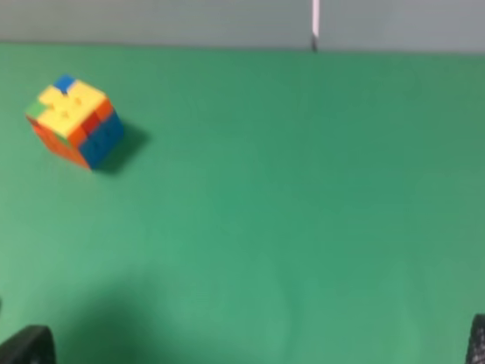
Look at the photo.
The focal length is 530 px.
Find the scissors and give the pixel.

I don't see the scissors anywhere in the frame.

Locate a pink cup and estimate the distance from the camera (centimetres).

I can't see the pink cup here.

